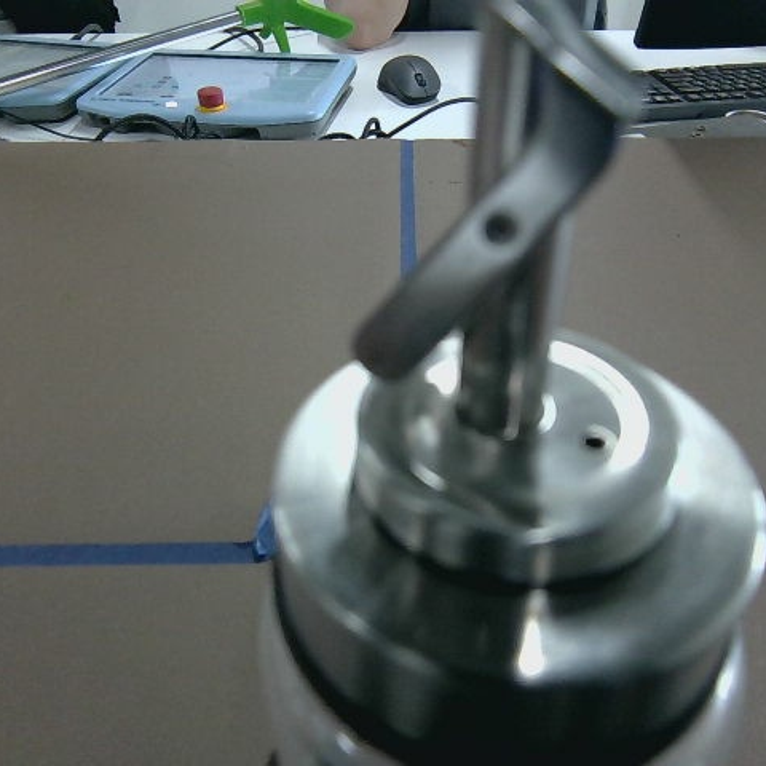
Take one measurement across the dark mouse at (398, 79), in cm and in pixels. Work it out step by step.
Real size ≈ 8.3 cm
Edge pixels: (377, 79), (439, 79)
Apparent size = 439 − 377 = 62 px
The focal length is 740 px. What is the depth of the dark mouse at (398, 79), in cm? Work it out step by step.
Depth = focal length × real size / apparent size = 740 × 8.3 / 62 = 99.1 cm
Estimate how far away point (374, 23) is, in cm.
106.7
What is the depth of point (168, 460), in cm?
32.3
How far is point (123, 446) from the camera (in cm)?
33.0
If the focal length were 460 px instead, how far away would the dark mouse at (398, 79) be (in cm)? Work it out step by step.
Depth = focal length × real size / apparent size = 460 × 8.3 / 62 = 61.6 cm
